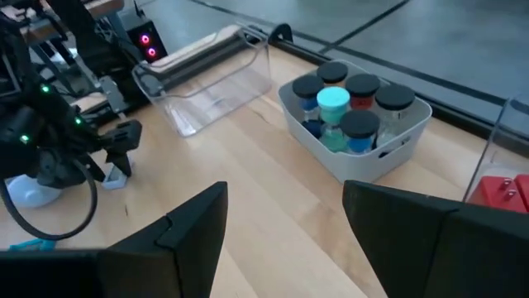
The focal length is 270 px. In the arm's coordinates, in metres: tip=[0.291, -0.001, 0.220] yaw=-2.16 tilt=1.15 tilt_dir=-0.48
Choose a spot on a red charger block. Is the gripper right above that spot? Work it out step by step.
Red charger block: at (497, 194)
Going straight down, the gripper lands: below the image
Error right in the image ≈ 0.189 m
Error up in the image ≈ 0.094 m
Image right, in the arm's axes = (cos(yaw), sin(yaw)) = (cos(-2.16), sin(-2.16)) = (-0.556, -0.831)
Image up, in the arm's axes = (-sin(yaw), cos(yaw)) = (0.831, -0.556)
Move = error right × image right + error up × image up = 0.189 × (-0.556, -0.831) + 0.094 × (0.831, -0.556) = (-0.027, -0.209) m
Goal = tip + move = (0.291, -0.001) + (-0.027, -0.209) = (0.264, -0.210) m
Length of the move = √((-0.027)² + (-0.209)²) = 0.211 m
Lined up (within 0.02 m)? 0.211 ≥ 0.02, so no
